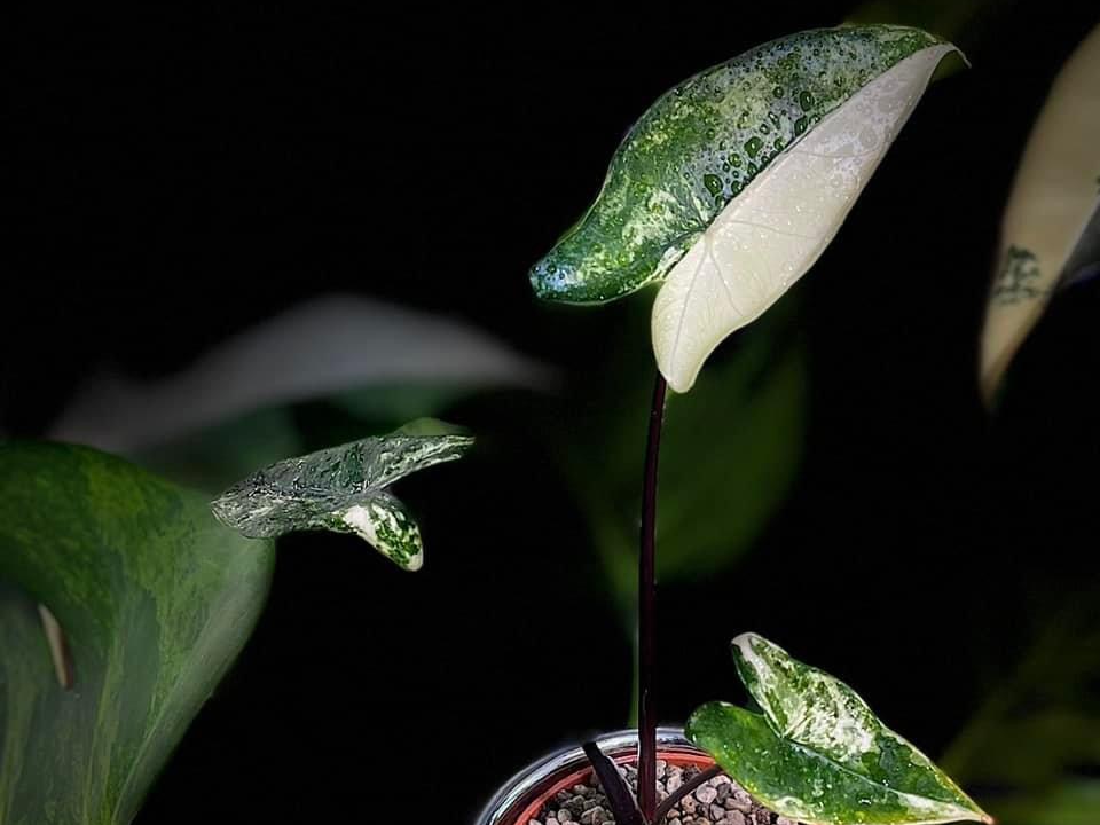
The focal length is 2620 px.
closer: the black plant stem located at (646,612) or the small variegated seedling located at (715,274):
the small variegated seedling
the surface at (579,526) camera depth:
67.2 cm
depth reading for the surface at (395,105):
59.5 cm
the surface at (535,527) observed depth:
68.1 cm
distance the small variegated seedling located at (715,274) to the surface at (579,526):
20.2 cm
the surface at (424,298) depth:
63.3 cm
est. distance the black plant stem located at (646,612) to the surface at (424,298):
12.7 cm
